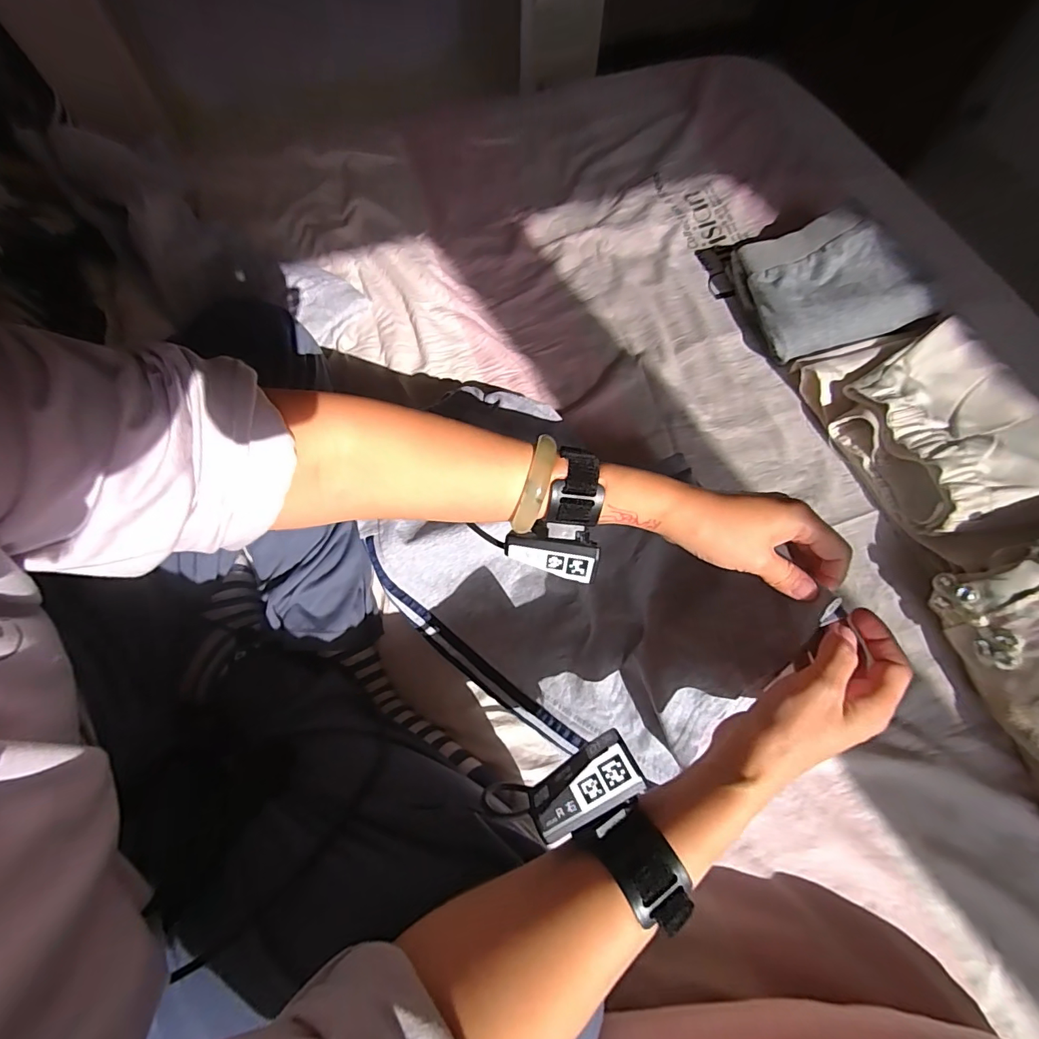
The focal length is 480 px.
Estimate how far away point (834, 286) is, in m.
0.593
